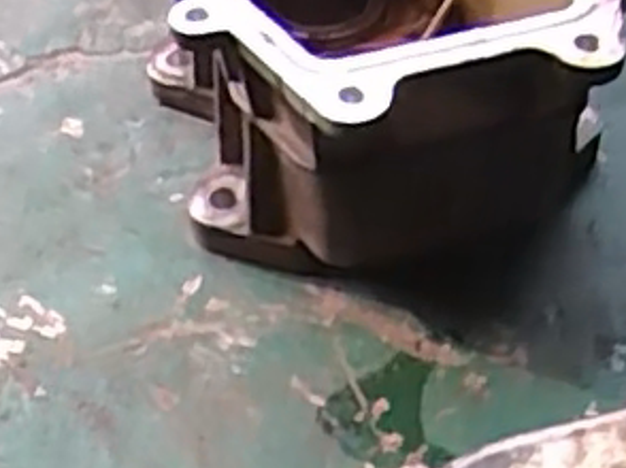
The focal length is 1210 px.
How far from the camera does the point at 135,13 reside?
2.023 feet

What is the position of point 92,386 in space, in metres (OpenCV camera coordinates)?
(-0.084, 0.058, 0.464)

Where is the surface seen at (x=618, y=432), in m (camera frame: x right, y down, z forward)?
(0.079, 0.051, 0.318)

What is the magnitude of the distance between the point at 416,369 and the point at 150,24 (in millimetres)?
248

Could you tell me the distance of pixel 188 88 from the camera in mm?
559

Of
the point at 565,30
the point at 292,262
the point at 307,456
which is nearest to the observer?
the point at 565,30

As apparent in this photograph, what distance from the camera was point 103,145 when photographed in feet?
1.817

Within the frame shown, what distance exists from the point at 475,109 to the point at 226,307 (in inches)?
5.30

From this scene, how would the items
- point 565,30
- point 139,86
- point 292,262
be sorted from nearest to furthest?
point 565,30, point 292,262, point 139,86

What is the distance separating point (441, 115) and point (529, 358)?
4.24 inches

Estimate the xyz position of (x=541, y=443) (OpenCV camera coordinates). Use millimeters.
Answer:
(59, 54, 318)

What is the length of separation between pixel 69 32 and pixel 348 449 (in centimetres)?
28.6

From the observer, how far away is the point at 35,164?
54.4cm

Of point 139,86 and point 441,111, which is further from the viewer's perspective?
point 139,86

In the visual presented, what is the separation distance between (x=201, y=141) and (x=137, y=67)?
0.060m

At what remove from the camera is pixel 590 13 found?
0.405 meters

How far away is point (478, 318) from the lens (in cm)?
47.6

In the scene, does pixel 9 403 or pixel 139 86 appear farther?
pixel 139 86

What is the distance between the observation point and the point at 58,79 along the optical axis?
0.586 metres

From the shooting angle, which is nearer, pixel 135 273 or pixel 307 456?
pixel 307 456

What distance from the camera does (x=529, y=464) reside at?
1.031 feet

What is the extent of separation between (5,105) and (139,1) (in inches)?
3.80

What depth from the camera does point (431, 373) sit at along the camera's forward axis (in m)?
0.459
